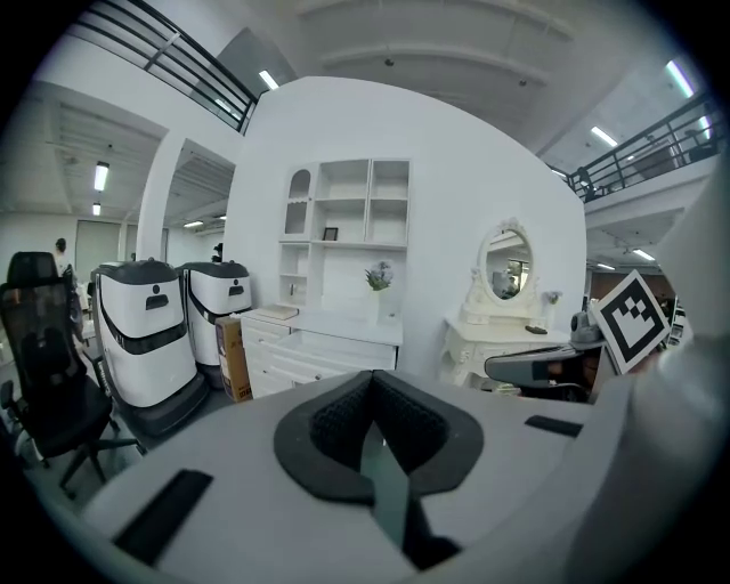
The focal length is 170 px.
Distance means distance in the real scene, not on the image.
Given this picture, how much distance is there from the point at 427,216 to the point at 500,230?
2.089ft

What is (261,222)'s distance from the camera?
155.5 cm

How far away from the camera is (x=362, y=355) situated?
2.901ft

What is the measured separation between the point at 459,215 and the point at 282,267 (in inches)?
59.14

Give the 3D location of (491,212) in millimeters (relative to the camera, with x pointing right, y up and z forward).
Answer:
(1033, 651, 1193)

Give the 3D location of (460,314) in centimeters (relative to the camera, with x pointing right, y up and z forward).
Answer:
(75.5, -19.6, 130.0)

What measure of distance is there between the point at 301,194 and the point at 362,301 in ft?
3.278

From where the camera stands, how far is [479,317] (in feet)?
3.780

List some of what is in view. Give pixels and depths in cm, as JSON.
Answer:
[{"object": "desk", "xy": [325, 342], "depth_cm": 92.7}]

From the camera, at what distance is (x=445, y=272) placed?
1312mm

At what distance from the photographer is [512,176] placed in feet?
3.640

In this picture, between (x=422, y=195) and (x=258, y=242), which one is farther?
(x=258, y=242)

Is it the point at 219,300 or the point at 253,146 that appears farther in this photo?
the point at 253,146

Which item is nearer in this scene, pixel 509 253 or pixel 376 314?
pixel 376 314

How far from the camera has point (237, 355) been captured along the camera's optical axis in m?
1.038

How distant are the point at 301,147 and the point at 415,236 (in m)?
1.471

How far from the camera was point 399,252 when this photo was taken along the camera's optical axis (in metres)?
1.355

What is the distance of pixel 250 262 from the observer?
1628 mm
